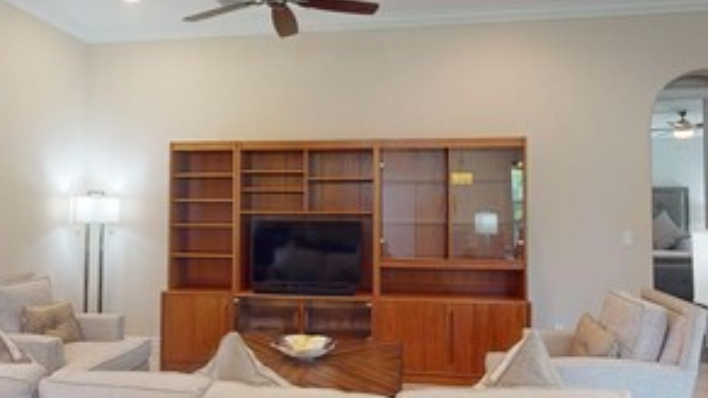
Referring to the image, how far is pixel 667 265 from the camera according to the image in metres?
6.46

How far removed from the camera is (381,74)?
5714mm

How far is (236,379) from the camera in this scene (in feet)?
7.14

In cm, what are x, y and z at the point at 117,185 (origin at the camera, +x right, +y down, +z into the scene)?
(-241, -14, 599)

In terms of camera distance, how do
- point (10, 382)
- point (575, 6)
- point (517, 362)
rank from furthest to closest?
point (575, 6)
point (517, 362)
point (10, 382)

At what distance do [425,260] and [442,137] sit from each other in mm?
1135

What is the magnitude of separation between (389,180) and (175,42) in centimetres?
257

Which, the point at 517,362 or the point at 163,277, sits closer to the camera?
the point at 517,362

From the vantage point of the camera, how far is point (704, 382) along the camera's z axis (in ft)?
17.4

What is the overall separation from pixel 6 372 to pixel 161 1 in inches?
156

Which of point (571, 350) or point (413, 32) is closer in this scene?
point (571, 350)

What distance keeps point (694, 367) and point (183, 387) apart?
265 centimetres

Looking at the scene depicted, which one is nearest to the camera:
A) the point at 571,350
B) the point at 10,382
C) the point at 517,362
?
the point at 10,382

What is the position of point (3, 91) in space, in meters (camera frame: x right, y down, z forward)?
(-2.92, -0.90, 4.85)

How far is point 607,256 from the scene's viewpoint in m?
5.44

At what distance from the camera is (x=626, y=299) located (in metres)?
3.71

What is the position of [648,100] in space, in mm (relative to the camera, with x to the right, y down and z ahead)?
(2507, -853, 5388)

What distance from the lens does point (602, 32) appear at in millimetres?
5448

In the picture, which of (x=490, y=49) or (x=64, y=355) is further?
(x=490, y=49)

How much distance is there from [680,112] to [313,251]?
486 centimetres

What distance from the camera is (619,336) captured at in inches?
139

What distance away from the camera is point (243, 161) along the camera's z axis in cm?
568

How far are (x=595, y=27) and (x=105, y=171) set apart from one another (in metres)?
4.82
